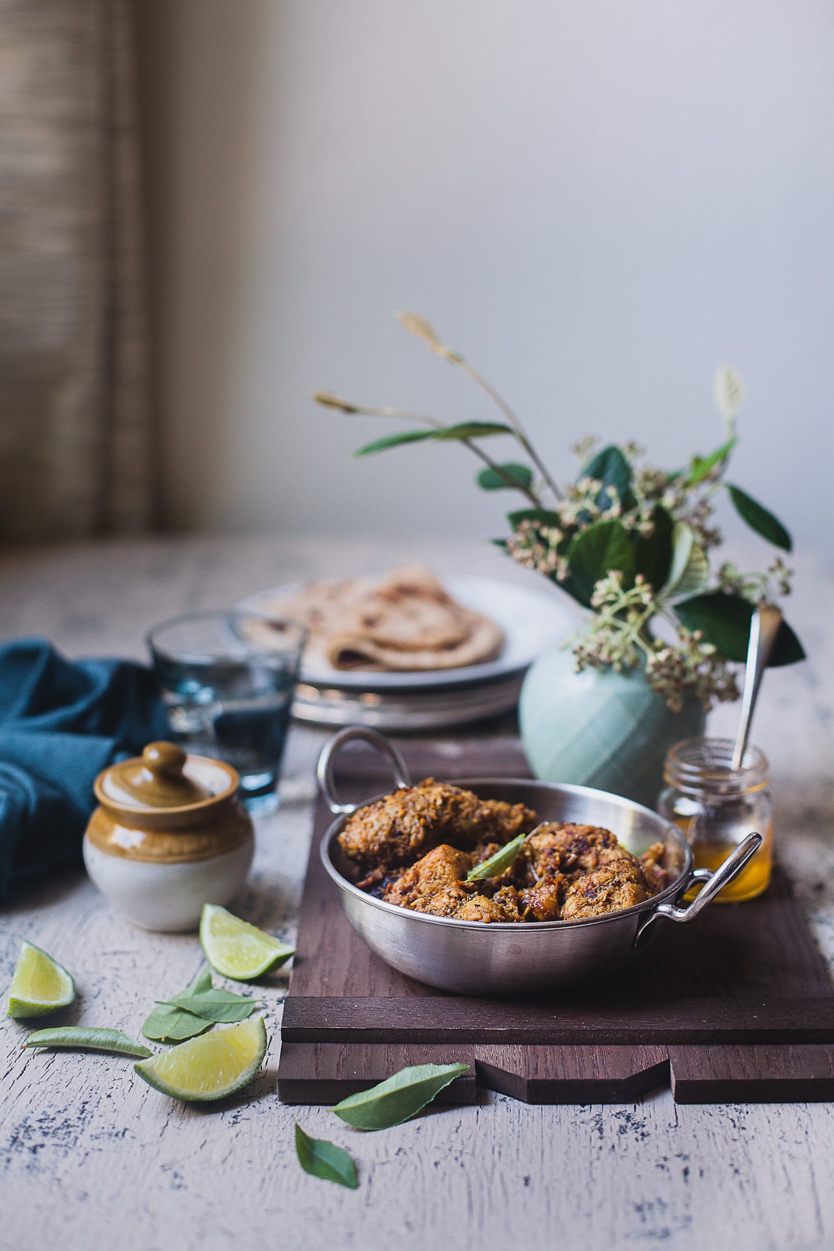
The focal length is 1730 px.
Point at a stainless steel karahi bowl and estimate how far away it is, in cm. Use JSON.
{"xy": [513, 941], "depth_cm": 66.8}
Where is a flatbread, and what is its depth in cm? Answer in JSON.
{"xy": [390, 623], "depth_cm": 104.9}
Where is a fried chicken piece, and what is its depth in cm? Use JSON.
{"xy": [427, 823], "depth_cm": 73.3}
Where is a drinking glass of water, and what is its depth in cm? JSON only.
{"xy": [230, 690], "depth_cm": 91.5}
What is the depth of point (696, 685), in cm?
81.3
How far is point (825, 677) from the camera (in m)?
1.092
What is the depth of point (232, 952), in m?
0.735
